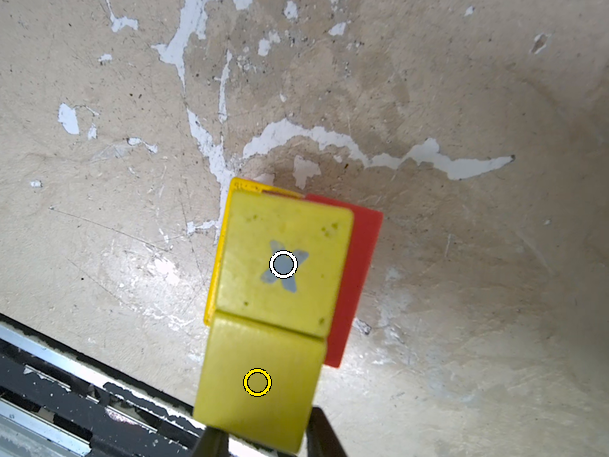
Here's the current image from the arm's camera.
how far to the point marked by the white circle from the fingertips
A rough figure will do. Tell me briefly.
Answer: roughly 52 millimeters
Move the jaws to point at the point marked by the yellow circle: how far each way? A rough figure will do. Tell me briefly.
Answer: 1 millimeter to the left and 25 millimeters up.
